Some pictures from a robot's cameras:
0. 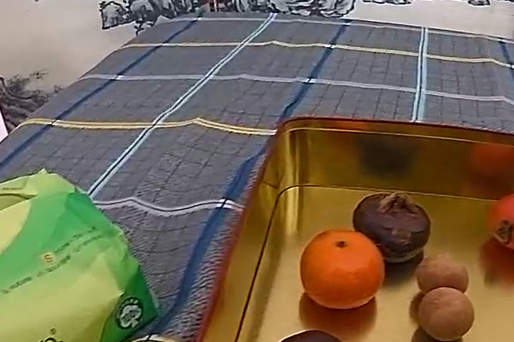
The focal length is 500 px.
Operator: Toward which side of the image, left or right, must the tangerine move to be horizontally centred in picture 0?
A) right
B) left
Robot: B
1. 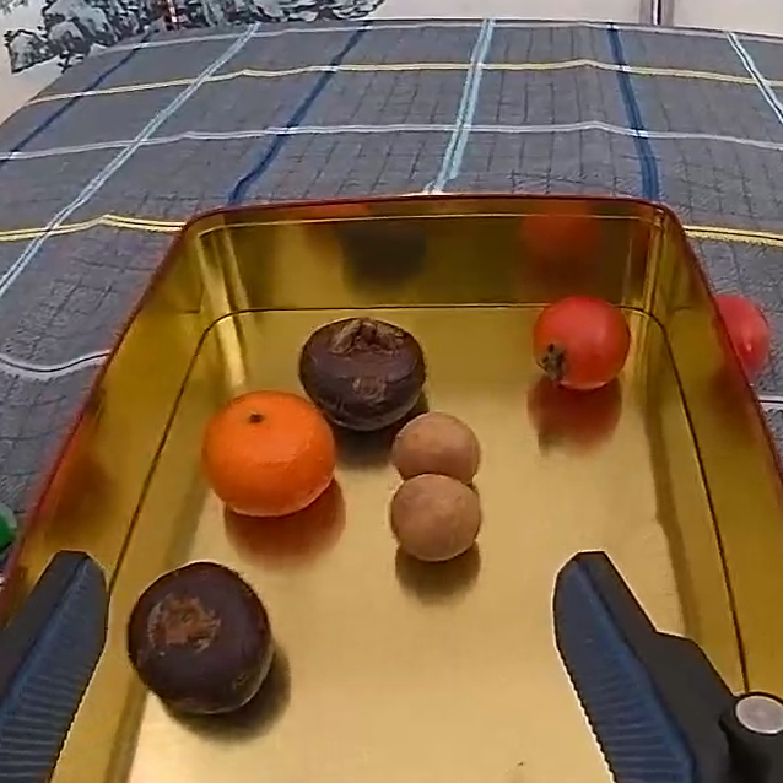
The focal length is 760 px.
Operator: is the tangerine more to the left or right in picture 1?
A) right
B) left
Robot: B
